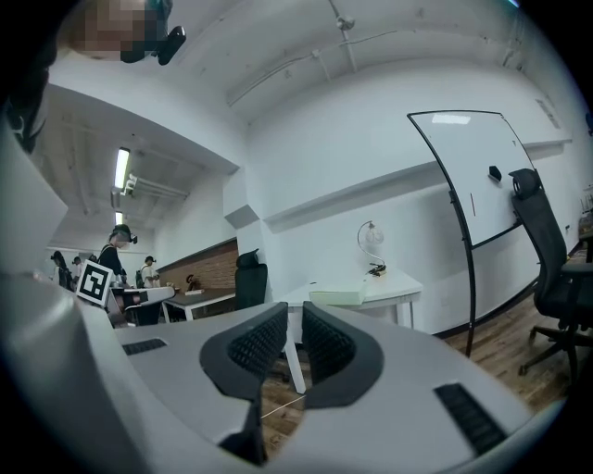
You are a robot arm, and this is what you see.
**how far is the point at (403, 209) from the folder at (338, 297) in real life
1: 38.3 inches 2: 61.7 inches**
1

**how far is the point at (393, 216) from the point at (317, 110) in real life
1: 38.5 inches 2: 25.9 inches 3: 57.1 inches**
3

**how far is the point at (195, 230) from the point at (368, 273) in real life
1: 113.9 inches 2: 213.8 inches 3: 32.3 inches 4: 60.6 inches**
1

**how far is the point at (408, 230) from the point at (312, 146) in real life
1: 47.0 inches 2: 77.3 inches 3: 17.3 inches 4: 28.5 inches**
1

**The point at (195, 230) farther than the folder at (338, 297) by?
1: 39.3 inches 2: 70.8 inches**
2

**How far off is the point at (312, 146) from whoever took this picture?
1: 13.3 inches 2: 20.9 inches 3: 51.1 inches 4: 32.7 inches**
3

